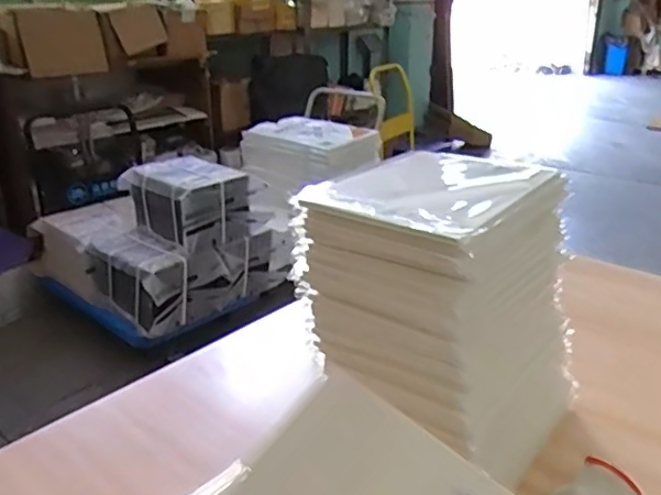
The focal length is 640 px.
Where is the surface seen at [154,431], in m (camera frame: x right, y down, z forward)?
(-0.255, 0.268, 0.934)

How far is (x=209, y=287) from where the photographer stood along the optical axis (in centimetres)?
226.3

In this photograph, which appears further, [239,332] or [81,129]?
[81,129]

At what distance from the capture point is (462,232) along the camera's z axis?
561 mm

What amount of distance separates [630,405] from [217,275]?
1519mm

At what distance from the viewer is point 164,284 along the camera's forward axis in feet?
6.955

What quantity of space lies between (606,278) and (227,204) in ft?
4.384

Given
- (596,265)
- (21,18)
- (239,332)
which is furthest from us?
(21,18)

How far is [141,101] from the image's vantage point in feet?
9.016

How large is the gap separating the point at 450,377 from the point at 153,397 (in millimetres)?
493

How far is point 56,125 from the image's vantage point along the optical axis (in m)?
2.350

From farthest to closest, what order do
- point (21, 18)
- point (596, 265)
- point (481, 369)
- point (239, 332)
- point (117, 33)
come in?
1. point (117, 33)
2. point (21, 18)
3. point (596, 265)
4. point (239, 332)
5. point (481, 369)

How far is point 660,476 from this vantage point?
741 millimetres

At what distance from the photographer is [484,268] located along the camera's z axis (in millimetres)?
584

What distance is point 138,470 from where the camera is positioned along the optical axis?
0.920 m

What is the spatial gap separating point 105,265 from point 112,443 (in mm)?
1418

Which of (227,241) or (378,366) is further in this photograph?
(227,241)

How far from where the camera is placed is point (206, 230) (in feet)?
7.102

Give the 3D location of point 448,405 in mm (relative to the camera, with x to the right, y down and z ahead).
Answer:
(116, 156, 627)

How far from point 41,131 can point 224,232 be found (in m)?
0.796

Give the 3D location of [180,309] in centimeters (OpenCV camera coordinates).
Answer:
(-50.9, 21.1, 218.2)

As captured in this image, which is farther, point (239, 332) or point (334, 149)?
point (334, 149)

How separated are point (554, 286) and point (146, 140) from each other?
7.551 ft
